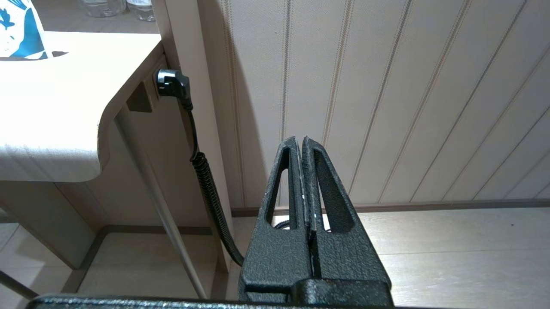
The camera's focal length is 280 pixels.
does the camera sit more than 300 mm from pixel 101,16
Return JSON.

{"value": true}

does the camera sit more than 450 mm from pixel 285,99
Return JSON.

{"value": true}

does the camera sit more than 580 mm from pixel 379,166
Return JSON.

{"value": true}

